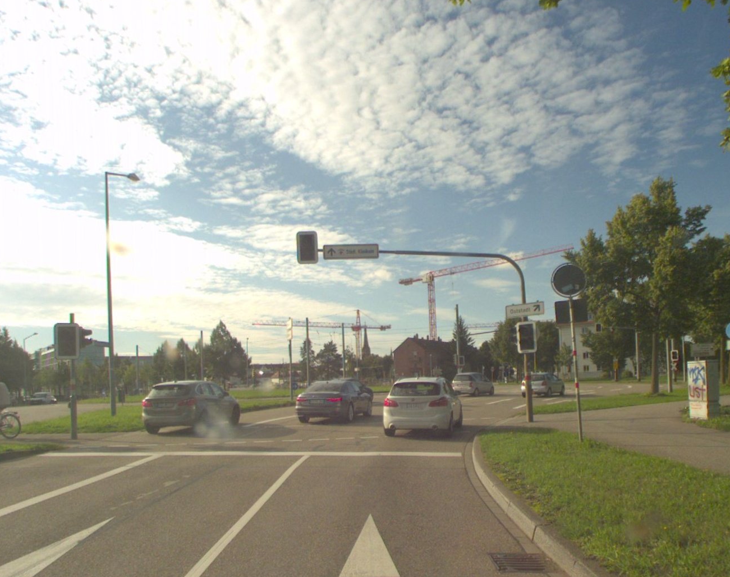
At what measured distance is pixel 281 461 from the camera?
9.78 metres

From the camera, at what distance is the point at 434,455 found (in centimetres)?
1038

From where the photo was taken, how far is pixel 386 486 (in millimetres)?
7394

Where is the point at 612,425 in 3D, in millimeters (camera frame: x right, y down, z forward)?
(6498, 3540, 14010)

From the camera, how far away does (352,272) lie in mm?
17653

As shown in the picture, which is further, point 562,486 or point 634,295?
point 634,295

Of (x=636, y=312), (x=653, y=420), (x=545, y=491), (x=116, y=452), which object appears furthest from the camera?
(x=636, y=312)

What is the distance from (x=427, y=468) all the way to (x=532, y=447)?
2.09 meters

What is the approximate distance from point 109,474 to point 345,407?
9545 mm

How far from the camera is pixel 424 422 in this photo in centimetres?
1304

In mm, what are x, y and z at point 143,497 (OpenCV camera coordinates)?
(-2937, 2727, 6849)

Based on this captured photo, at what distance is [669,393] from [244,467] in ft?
77.2

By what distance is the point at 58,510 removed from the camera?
6250mm

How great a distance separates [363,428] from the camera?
1614 centimetres

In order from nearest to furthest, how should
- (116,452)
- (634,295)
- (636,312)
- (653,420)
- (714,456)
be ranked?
(714,456) < (116,452) < (653,420) < (636,312) < (634,295)

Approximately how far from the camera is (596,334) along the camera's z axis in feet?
224

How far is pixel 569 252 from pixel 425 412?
1724cm

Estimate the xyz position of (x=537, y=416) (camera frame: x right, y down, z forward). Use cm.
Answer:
(598, 438, 1855)

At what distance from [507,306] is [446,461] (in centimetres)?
907

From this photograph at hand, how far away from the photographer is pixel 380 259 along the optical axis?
58.6 feet

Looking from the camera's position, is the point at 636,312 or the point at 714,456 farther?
the point at 636,312

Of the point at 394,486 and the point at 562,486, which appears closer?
the point at 562,486

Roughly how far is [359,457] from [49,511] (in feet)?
18.3
